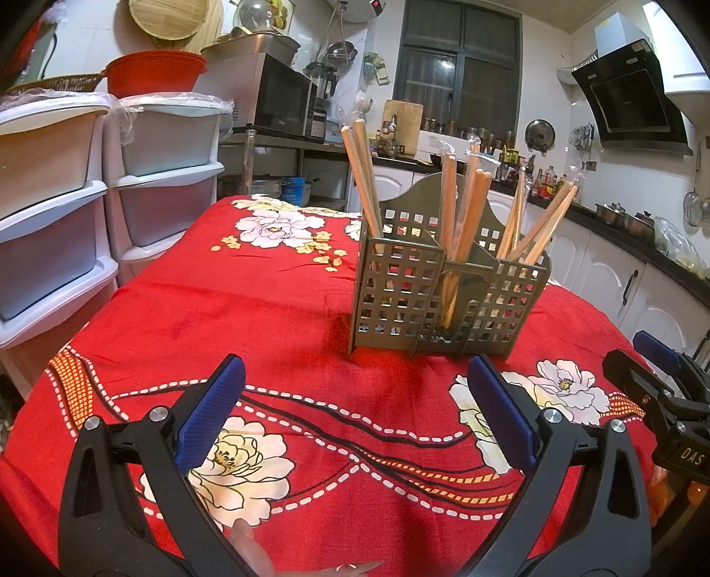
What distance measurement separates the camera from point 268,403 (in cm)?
17.2

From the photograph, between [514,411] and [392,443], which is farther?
[392,443]

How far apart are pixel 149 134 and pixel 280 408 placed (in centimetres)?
57.1

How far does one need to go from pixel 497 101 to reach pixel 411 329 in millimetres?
2550

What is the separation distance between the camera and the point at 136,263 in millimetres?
456

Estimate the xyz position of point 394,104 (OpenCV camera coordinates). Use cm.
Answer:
(33.5, -148.7, 191.5)

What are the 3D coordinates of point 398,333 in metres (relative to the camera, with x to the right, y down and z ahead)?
(0.039, 0.044, 0.237)

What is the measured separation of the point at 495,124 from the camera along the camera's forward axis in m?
1.854

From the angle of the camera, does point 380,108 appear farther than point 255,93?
Yes

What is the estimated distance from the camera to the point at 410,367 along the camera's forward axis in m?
0.224

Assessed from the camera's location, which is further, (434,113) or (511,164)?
(434,113)

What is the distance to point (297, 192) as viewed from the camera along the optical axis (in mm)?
1079

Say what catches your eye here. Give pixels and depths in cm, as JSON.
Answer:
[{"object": "slotted caddy", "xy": [443, 302], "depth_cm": 22.9}]

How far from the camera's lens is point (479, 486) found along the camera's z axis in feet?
0.400

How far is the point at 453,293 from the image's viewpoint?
0.746ft

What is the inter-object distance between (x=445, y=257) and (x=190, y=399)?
18.9 cm

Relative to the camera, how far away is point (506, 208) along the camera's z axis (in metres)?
1.594

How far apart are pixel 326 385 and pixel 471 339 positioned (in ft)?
0.468
